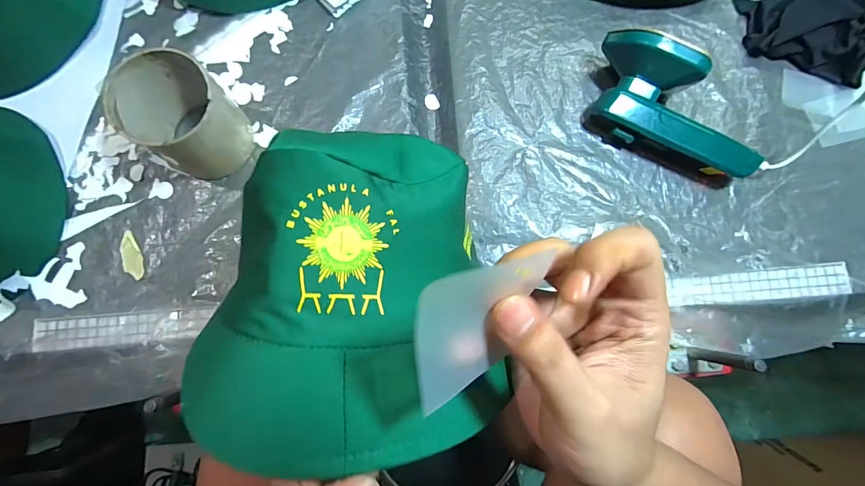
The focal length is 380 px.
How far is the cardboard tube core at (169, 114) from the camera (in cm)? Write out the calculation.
Edges: (122, 60), (235, 172)
Physical span parallel to the image plane ~ 15.2 cm
Span in pixels = sqrt((235 - 122)**2 + (172 - 60)**2) = 159 px
Depth = focal length * physical span / span in pixels = 380 * 15.2 / 159 = 36.3 cm
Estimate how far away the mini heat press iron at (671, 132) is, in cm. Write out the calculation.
Edges: (599, 95), (764, 162)
Physical span parallel to the image plane ~ 17.5 cm
Span in pixels = sqrt((764 - 599)**2 + (162 - 95)**2) = 178 px
Depth = focal length * physical span / span in pixels = 380 * 17.5 / 178 = 37.4 cm
